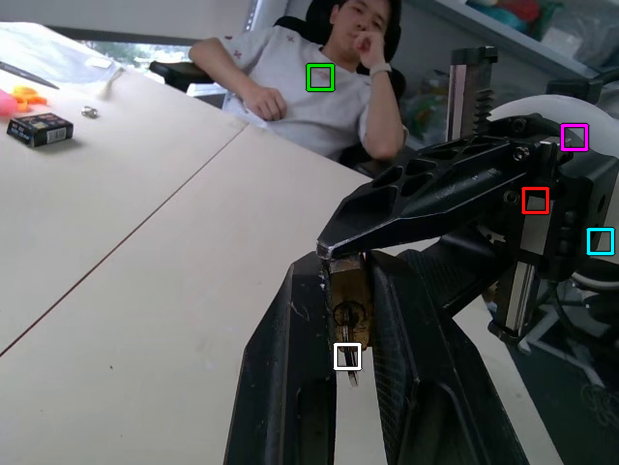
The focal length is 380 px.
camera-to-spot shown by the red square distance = 11.7 cm.
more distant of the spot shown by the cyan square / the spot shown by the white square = The spot shown by the cyan square.
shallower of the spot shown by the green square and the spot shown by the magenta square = The spot shown by the magenta square.
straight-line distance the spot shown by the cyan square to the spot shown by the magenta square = 3.6 cm.
